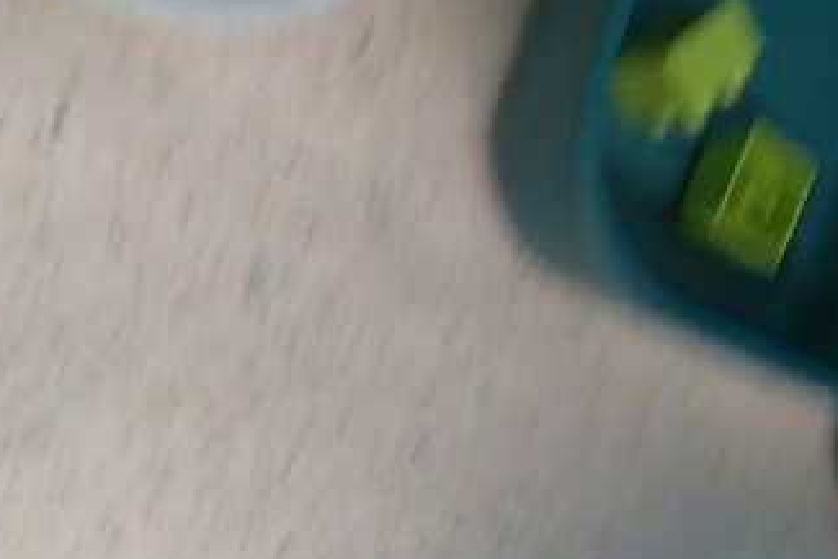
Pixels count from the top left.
- Was the camera aimed too far left to have the small green cube at (751,181) centred?
= yes
- If this photo were printed as a transparency, would the small green cube at (751,181) appear on the right or left when viewed face-down?
= left
